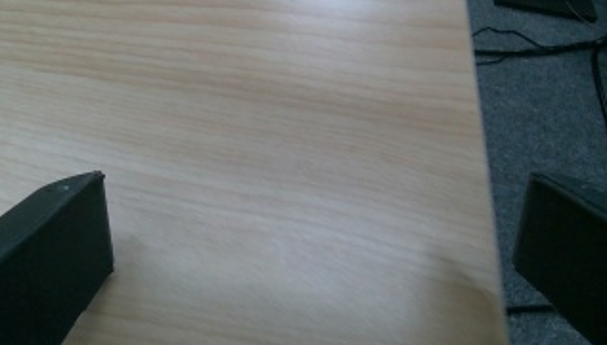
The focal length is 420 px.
Please tell me the depth of the surface at <420, 265> as seen from the camera. (Unit: centimeters) -> 10.6 cm
Depth to the surface at <44, 236>, please. (Unit: centimeters) -> 6.1 cm
Tell me how far into the scene the surface at <267, 344> sits, measured from the camera. (Unit: centimeters) -> 9.2 cm
distance from camera to the surface at <44, 23>? (Unit: centimeters) -> 12.6 cm
What's the z-distance of the surface at <207, 186> from the camera? (Unit: centimeters) -> 10.8 cm
what depth is the surface at <554, 41> at
(Unit: centimeters) -> 118.8 cm
